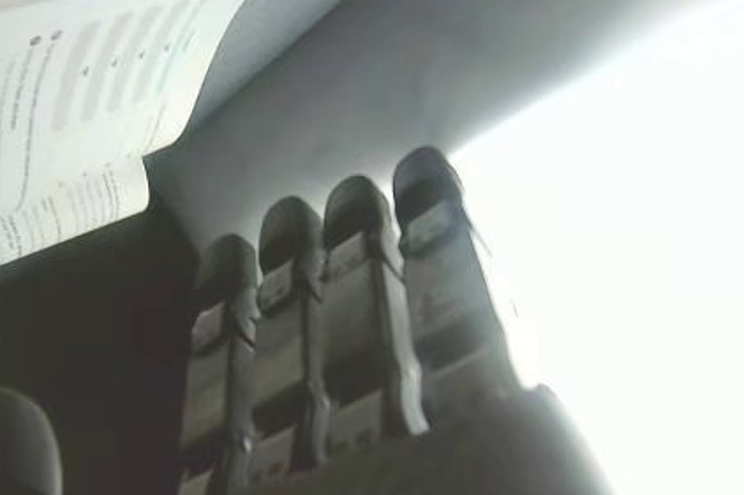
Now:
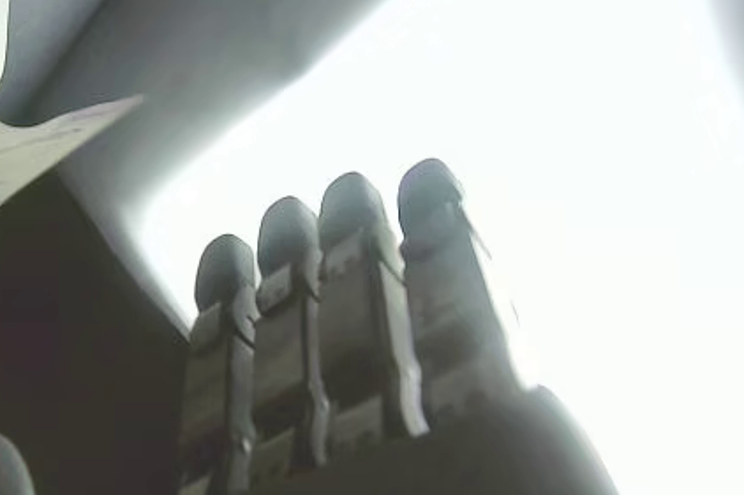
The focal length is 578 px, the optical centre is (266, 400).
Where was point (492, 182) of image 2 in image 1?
[627, 279]
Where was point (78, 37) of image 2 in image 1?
[230, 103]
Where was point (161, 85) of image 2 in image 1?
[302, 154]
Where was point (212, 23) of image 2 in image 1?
[363, 104]
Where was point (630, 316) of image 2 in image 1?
out of view
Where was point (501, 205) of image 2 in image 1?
[633, 302]
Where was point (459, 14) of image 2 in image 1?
[615, 120]
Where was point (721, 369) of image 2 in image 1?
out of view
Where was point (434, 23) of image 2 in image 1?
[588, 125]
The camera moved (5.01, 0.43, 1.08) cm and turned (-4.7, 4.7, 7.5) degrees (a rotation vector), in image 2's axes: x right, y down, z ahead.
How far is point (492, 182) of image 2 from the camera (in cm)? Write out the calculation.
Same point in image 1: (627, 279)
Lens distortion: small
With the camera's turn undone = (627, 279) rotated by (4.7, -4.7, -7.5) degrees = (551, 193)
Disparity in x = 551 − 492 = 59 px
Pixels from centre = 551 − 266 = 285 px
Depth = (focal length × move right − pixels from centre × move ahead) / disparity = (578 × 5.01 − 285 × 1.08) / 59 = (2895.78 − 307.8) / 59 = 2587.98 / 59 = 43.9 cm
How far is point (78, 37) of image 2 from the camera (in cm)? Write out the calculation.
Same point in image 1: (230, 103)
Lens distortion: small
With the camera's turn undone = (230, 103) rotated by (4.7, -4.7, -7.5) degrees = (135, 47)
Disparity in x = 135 − 78 = 57 px
Pixels from centre = 135 − 266 = -131 px
Depth = (focal length × move right − pixels from centre × move ahead) / disparity = (578 × 5.01 − (-131) × 1.08) / 57 = (2895.78 − (-141.48)) / 57 = 3037.26 / 57 = 53.3 cm
